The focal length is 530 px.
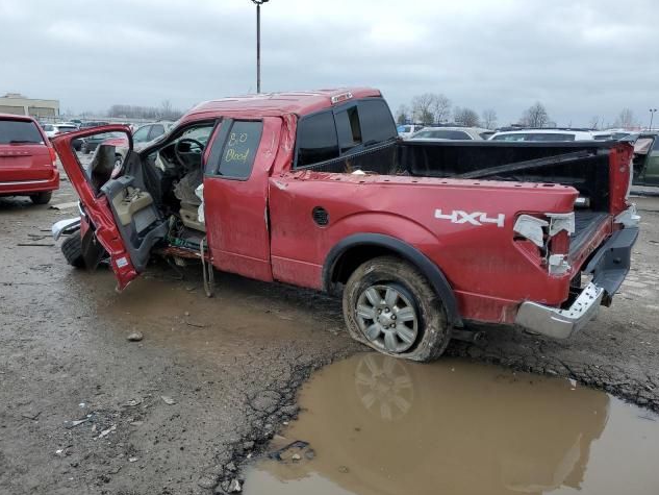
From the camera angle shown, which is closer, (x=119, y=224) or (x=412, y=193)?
(x=412, y=193)

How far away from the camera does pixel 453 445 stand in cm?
297

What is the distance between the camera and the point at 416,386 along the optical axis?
359 cm

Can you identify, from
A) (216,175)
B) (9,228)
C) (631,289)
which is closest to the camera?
(216,175)

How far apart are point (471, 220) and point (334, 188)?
1.08 metres

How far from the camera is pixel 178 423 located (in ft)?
10.3

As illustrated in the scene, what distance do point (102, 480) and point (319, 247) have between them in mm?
2122

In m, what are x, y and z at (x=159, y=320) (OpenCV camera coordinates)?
(-1.50, 0.64, 4.70)

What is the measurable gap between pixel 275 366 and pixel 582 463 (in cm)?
204

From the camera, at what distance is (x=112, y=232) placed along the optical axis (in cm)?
471

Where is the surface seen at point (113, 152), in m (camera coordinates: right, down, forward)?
(-2.13, -0.94, 5.28)

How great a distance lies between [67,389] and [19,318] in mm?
1596

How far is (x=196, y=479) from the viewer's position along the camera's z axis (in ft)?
8.69

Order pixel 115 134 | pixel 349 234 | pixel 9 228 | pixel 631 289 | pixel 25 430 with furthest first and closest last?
pixel 115 134
pixel 9 228
pixel 631 289
pixel 349 234
pixel 25 430

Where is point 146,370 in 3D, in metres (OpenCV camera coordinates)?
(-1.30, 0.87, 3.78)

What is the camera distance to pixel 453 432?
309 centimetres

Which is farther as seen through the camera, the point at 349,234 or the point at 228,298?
the point at 228,298

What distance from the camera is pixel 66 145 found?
4.58 meters

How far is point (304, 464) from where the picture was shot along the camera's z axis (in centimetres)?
281

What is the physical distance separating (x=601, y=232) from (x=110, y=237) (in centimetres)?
411

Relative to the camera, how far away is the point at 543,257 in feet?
10.4

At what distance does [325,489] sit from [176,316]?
2.63 m

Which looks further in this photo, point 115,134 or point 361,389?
point 115,134
